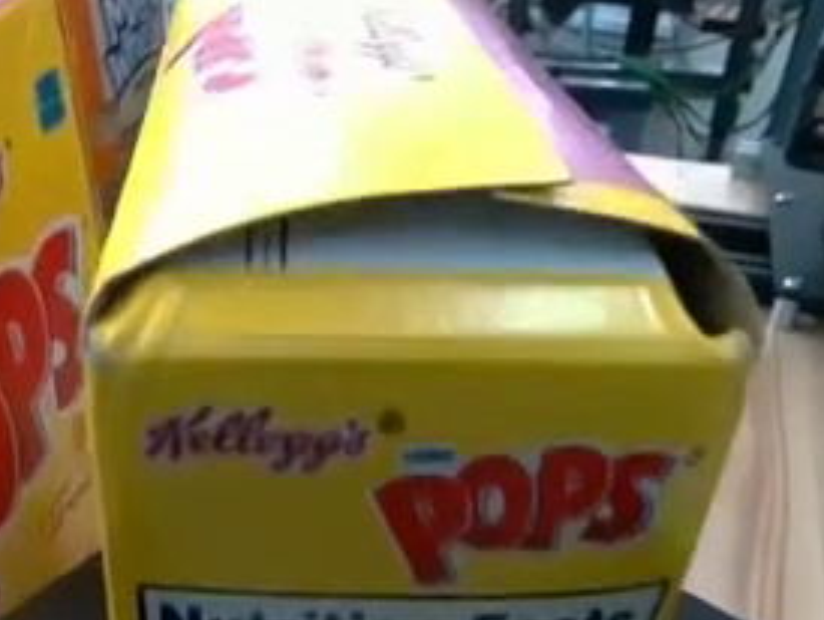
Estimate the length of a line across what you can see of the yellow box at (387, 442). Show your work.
Real size ≈ 4.1 cm
Opposite edges: (94, 442), (732, 442)
Size in pixels = 732 - 94 = 638 px
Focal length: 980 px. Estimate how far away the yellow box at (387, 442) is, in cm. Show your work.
Depth = focal length · real size / size in pixels = 980 · 4.1 / 638 = 6.3 cm
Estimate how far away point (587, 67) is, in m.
2.62
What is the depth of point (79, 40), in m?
0.23
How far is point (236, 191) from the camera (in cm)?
6.5
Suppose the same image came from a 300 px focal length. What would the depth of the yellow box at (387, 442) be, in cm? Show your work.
Depth = focal length · real size / size in pixels = 300 · 4.1 / 638 = 1.9 cm
